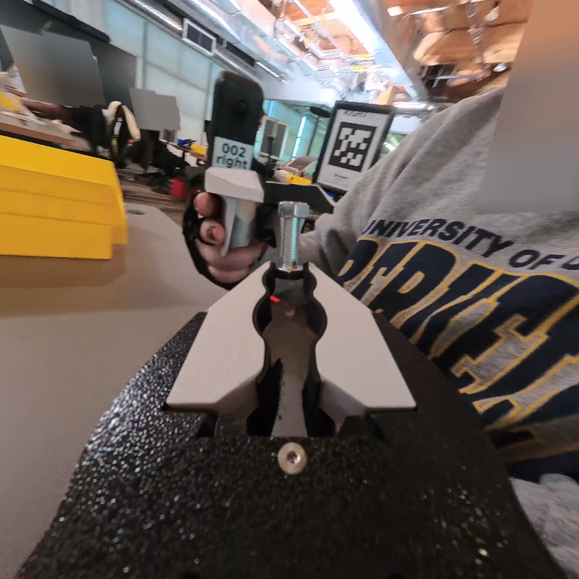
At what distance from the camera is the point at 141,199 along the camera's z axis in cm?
316.9

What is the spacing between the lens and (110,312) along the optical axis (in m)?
0.245

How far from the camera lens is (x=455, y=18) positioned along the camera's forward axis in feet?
10.567

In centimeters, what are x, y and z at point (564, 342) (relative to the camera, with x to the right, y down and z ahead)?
(19.4, 3.7, 17.1)

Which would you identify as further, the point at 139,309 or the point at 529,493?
the point at 139,309

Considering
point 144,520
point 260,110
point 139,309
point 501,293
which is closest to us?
point 144,520

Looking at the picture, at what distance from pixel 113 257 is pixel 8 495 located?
0.295 metres

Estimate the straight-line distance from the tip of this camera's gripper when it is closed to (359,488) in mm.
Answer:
120

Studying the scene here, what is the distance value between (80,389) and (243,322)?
0.163 meters

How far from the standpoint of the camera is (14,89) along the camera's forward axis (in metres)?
2.350

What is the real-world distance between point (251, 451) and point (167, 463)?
0.054 feet

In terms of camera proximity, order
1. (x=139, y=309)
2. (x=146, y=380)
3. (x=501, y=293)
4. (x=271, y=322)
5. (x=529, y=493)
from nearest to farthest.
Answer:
1. (x=146, y=380)
2. (x=529, y=493)
3. (x=501, y=293)
4. (x=139, y=309)
5. (x=271, y=322)

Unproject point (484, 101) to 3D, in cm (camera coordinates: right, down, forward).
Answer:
(20.2, -19.5, 25.2)

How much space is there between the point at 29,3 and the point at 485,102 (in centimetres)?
605.3

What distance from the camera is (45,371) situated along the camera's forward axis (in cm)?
17.4

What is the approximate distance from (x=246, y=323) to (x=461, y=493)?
0.070 metres

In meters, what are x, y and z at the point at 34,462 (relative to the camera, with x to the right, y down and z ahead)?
(-0.136, 0.092, 0.130)

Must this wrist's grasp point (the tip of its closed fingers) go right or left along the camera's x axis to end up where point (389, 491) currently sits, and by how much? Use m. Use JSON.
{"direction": "right", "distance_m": 0.018}

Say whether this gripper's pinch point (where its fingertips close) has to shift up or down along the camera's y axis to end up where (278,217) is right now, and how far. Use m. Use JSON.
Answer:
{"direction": "up", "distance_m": 0.045}

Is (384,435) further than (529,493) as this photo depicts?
No

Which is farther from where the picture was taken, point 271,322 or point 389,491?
point 271,322

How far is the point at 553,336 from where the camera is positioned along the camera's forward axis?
17.5 centimetres

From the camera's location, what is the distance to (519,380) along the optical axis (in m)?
0.184

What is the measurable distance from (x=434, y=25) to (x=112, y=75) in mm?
4968

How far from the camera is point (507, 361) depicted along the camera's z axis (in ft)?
0.621

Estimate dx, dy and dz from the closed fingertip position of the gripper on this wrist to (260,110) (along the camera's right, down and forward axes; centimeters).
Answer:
(-2.7, -15.4, 7.8)

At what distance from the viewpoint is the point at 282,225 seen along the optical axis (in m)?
0.132
